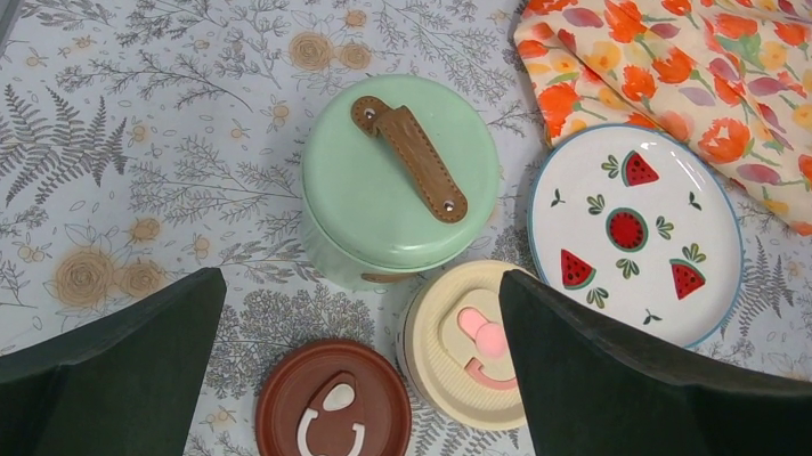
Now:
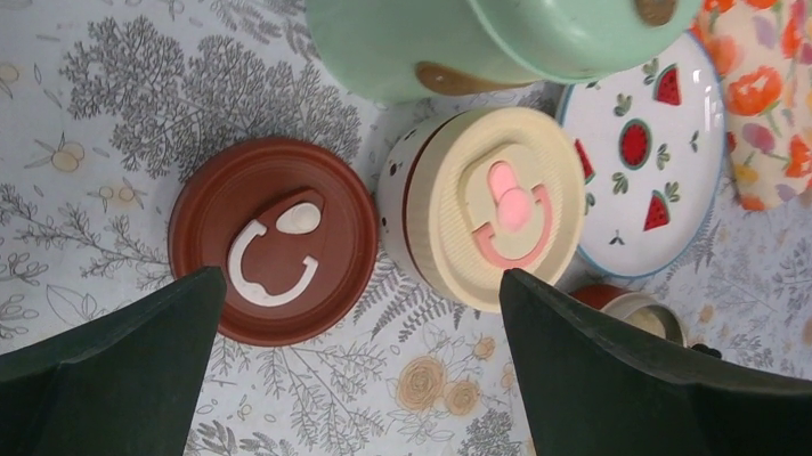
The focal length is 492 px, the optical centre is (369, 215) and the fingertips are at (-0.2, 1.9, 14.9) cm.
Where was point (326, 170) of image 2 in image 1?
[349, 354]
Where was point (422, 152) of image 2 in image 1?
[406, 320]
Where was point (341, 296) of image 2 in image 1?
[392, 447]
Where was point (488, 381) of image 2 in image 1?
out of view
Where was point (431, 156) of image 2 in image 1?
[410, 323]
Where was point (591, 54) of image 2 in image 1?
[429, 251]
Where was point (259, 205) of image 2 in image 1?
[310, 396]
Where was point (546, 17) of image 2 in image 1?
[383, 250]
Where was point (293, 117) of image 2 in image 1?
[319, 324]
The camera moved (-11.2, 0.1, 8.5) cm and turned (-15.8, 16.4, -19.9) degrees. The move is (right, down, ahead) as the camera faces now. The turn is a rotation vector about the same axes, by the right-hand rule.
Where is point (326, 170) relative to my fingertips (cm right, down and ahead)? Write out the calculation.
Match in image 1: (349, 354)
Lens distortion: small
Corrected for the turn = (349, 354) rotated by (15.8, -16.4, 19.9) degrees = (183, 180)
Disparity in x = 183 − 326 = -143 px
Pixels from centre = 183 − 369 = -186 px
Depth = (focal length × move right − pixels from centre × move ahead) ÷ disparity = (492 × (-11.2) − (-186) × 8.5) ÷ (-143) = (-5510.4 − (-1581)) ÷ (-143) = -3929.4 ÷ (-143) = 27.5 cm
Right of the camera = (x − centre x) × depth ÷ focal length = (326 − 369) × 27.5 ÷ 492 = -2.4 cm
Down from the camera = (y − centre y) × depth ÷ focal length = (170 − 215) × 27.5 ÷ 492 = -2.5 cm
Offset = (right, down, depth) − fingertips = (-2.4, -2.5, 27.5) − (-0.2, 1.9, 14.9) = (-2.2, -4.4, 12.6) cm
Would the fingertips close on that exact spot? no
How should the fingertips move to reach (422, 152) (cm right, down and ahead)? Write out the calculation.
Match in image 1: (406, 320)
Lens distortion: small
Corrected for the turn = (406, 320) rotated by (15.8, -16.4, 19.9) degrees = (251, 167)
Disparity in x = 251 − 422 = -171 px
Pixels from centre = 251 − 369 = -118 px
Depth = (focal length × move right − pixels from centre × move ahead) ÷ disparity = (492 × (-11.2) − (-118) × 8.5) ÷ (-171) = (-5510.4 − (-1003)) ÷ (-171) = -4507.4 ÷ (-171) = 26.4 cm
Right of the camera = (x − centre x) × depth ÷ focal length = (422 − 369) × 26.4 ÷ 492 = 2.8 cm
Down from the camera = (y − centre y) × depth ÷ focal length = (152 − 215) × 26.4 ÷ 492 = -3.4 cm
Offset = (right, down, depth) − fingertips = (2.8, -3.4, 26.4) − (-0.2, 1.9, 14.9) = (3.0, -5.3, 11.5) cm
Would the fingertips close on that exact spot? no
